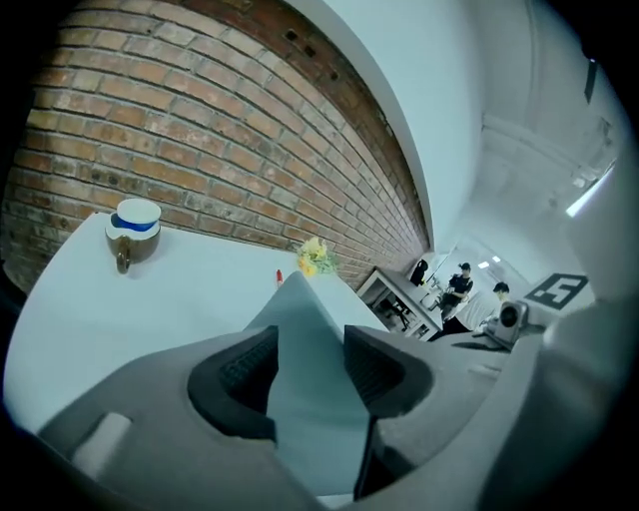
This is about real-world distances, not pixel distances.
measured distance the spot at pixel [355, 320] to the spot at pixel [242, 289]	325 millimetres.
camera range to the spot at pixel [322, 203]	641 millimetres.
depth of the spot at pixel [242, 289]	287 millimetres.
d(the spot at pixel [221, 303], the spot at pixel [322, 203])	549 millimetres.
